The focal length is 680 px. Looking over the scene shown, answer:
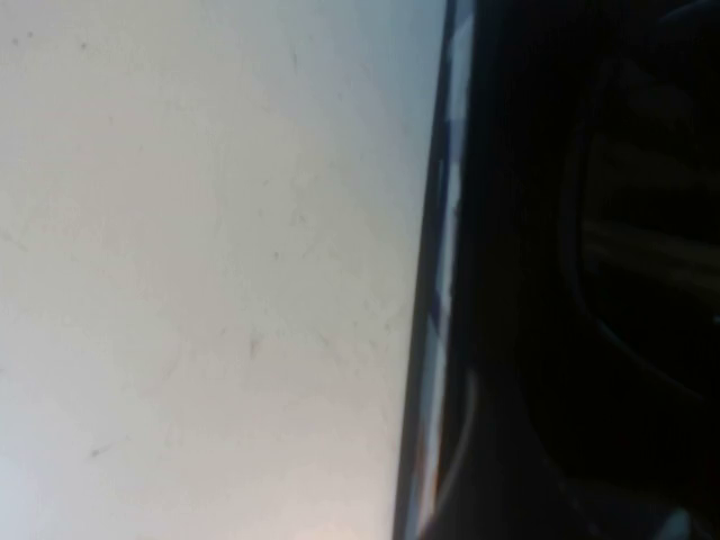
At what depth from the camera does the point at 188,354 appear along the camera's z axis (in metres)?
0.153

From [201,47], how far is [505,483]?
10.9 cm

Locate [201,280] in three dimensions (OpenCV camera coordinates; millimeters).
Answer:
(-34, -1, 150)

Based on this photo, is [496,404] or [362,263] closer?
[496,404]

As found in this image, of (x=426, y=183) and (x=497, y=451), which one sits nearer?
(x=497, y=451)

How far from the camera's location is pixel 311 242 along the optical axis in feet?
0.483

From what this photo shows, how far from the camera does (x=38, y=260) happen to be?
15.0 centimetres

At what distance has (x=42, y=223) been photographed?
149mm

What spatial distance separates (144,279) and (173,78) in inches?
1.71

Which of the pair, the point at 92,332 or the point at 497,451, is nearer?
the point at 497,451

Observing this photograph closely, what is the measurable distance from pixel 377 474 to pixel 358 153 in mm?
73

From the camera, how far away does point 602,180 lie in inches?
4.99

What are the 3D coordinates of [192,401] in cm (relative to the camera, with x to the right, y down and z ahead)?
(-3.7, 2.6, 15.5)

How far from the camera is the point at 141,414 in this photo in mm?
156

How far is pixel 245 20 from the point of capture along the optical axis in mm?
139

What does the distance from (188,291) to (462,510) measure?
0.335 feet

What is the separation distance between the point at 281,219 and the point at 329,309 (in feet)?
0.073

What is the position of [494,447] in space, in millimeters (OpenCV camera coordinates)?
(16, 19, 80)

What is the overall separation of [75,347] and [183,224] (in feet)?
0.122

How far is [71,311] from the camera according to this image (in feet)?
0.497

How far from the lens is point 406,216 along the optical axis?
0.145 metres
